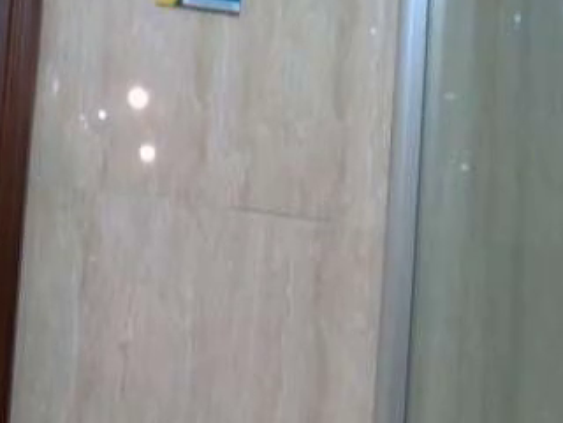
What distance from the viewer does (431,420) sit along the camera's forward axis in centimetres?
80.2

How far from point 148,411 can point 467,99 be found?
54.9 cm

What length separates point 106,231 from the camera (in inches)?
30.39

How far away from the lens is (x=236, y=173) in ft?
2.698

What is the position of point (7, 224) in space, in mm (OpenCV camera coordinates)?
(-367, 11, 727)

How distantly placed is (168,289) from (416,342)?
34.2 cm

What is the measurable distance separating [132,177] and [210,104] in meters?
0.134

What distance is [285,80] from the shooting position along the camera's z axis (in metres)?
0.854

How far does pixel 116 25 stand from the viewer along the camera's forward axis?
2.656 feet

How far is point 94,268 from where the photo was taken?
76.2cm

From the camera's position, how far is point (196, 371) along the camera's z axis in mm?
778

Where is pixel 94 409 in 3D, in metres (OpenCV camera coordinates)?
(-0.255, 0.202, 0.741)

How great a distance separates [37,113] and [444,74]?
0.568 metres

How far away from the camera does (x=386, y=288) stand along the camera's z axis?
2.745 feet

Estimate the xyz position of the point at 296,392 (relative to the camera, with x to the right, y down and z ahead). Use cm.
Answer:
(2.0, 19.0, 80.5)

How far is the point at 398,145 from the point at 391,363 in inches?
9.04

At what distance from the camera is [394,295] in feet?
2.698

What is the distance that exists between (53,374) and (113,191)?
20.8cm
